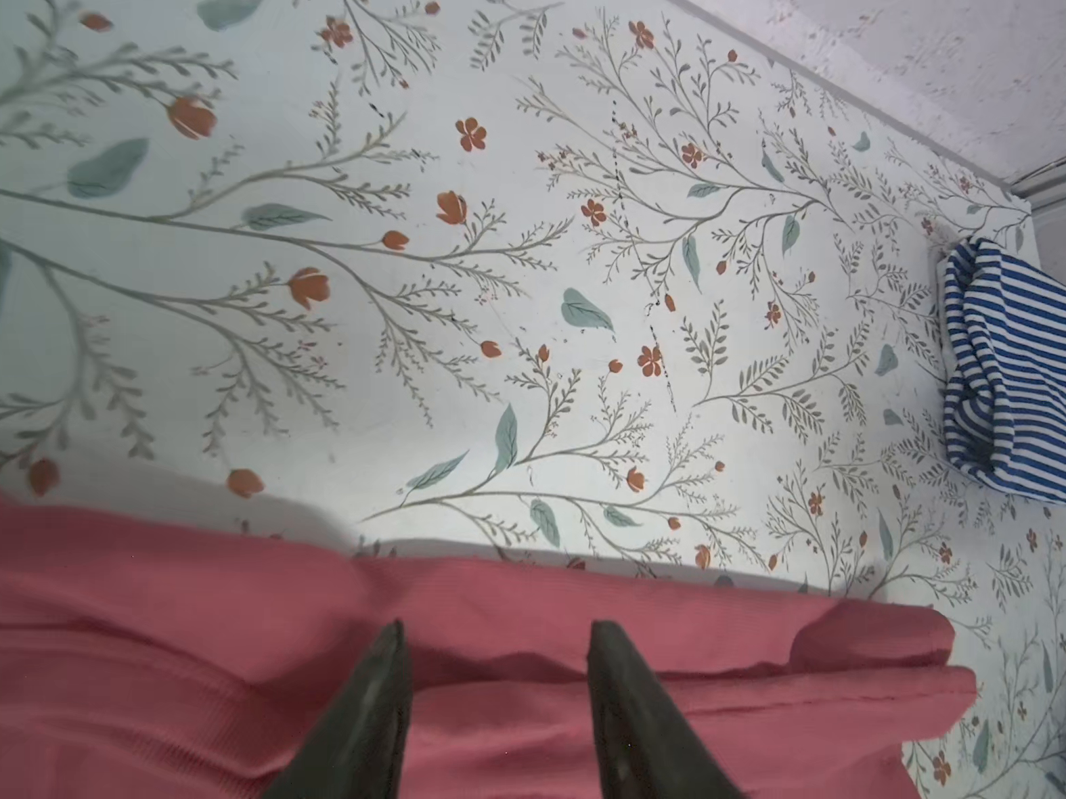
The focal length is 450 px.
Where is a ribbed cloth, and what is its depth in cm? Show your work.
Location: (1037, 414)
Opposite edges: (1038, 270), (1038, 499)
Size in the image = 499 - 270 = 229 px
True size ≈ 16.7 cm
Depth = focal length * true size / size in the image = 450 * 16.7 / 229 = 32.8 cm
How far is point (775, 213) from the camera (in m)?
0.307
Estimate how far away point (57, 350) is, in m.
0.149
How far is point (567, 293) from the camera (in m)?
0.230
